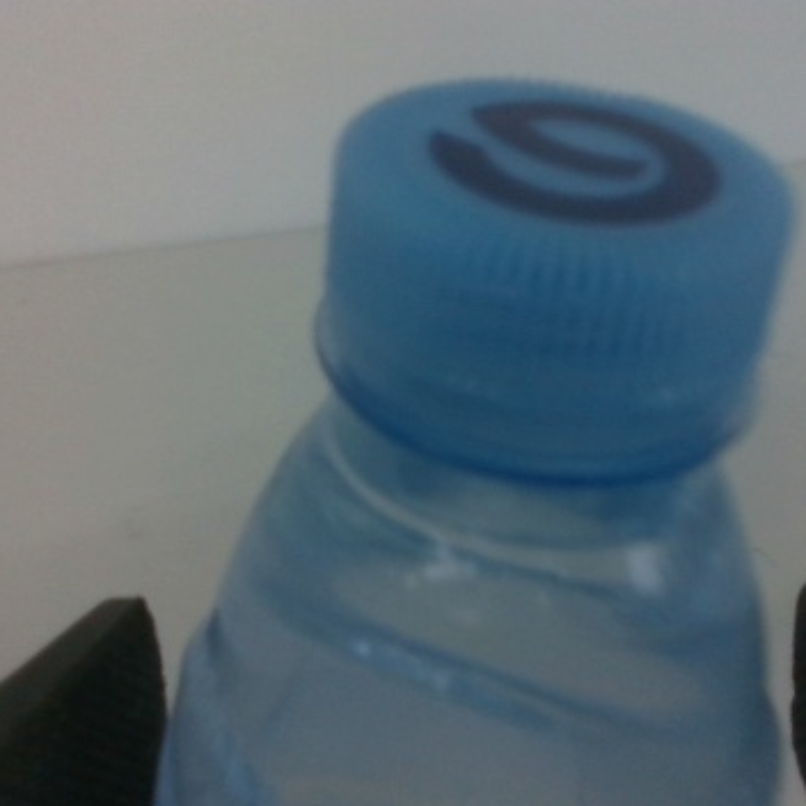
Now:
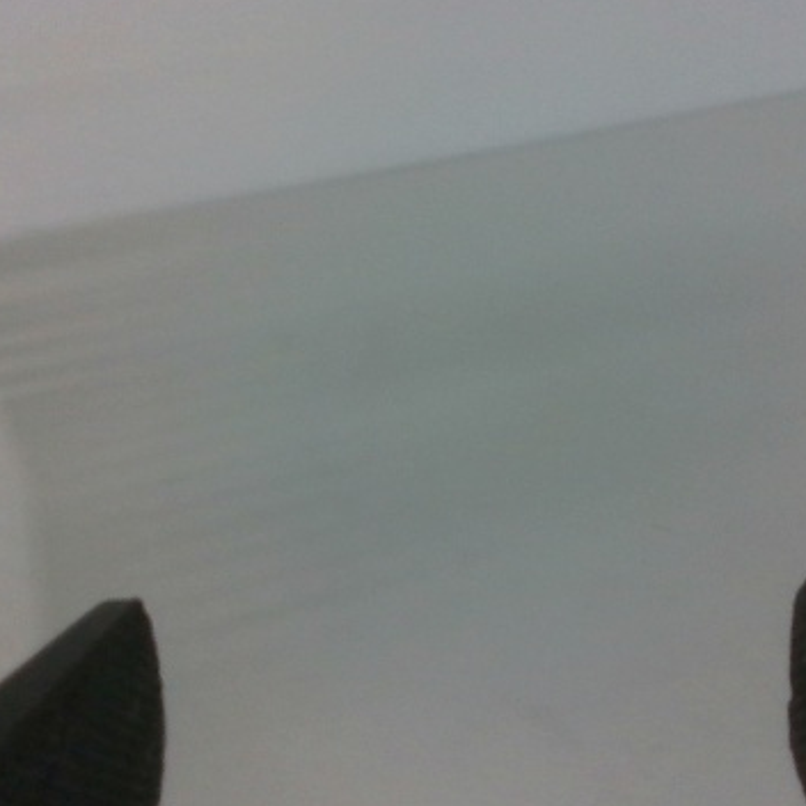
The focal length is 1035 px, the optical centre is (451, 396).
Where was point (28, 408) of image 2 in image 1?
out of view
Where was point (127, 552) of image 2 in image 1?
out of view
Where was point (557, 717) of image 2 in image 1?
out of view
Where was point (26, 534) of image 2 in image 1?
out of view
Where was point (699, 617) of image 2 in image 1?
out of view
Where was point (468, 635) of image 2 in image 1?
out of view
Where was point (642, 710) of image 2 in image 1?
out of view
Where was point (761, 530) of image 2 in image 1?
out of view
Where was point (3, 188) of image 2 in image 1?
out of view
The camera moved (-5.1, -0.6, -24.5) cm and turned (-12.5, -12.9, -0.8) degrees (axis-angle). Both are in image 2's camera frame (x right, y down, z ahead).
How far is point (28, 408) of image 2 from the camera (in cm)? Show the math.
In image 1: out of view, so can't triangulate
Estimated depth ≈ 51.7 cm
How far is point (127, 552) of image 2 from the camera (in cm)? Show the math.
In image 1: out of view, so can't triangulate
Estimated depth ≈ 45.1 cm
